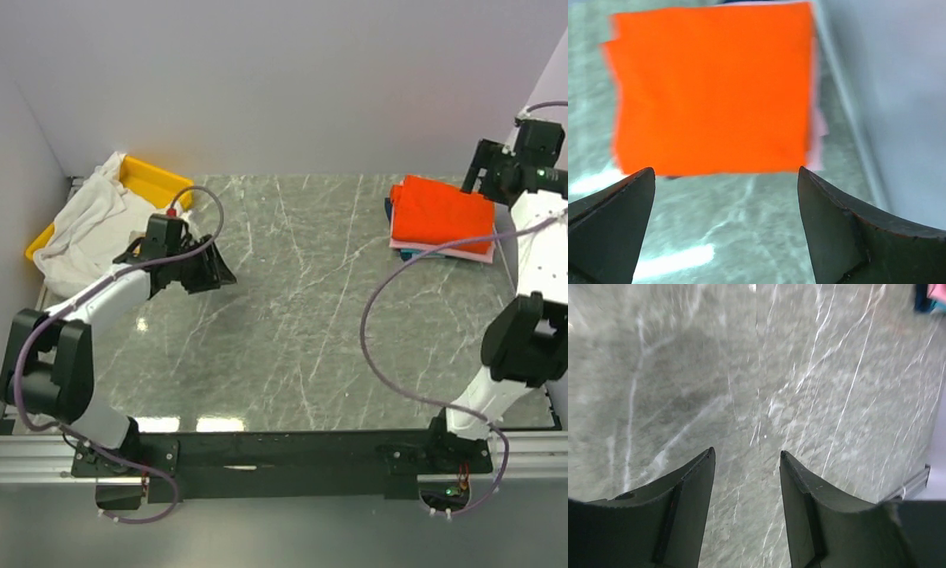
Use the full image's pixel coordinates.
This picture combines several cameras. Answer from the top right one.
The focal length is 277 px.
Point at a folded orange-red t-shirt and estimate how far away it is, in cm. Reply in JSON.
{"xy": [715, 86], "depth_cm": 30.8}
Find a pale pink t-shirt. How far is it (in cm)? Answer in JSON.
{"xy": [818, 125], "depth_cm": 31.1}
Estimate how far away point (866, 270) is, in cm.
7.1
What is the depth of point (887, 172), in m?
0.355
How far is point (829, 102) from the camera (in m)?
0.384
